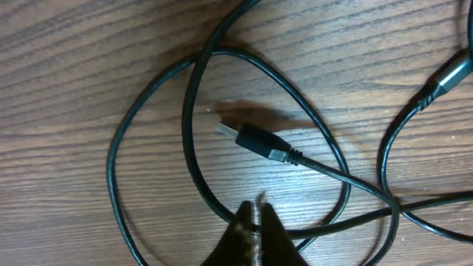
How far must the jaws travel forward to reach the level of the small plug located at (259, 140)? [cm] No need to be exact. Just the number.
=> 5
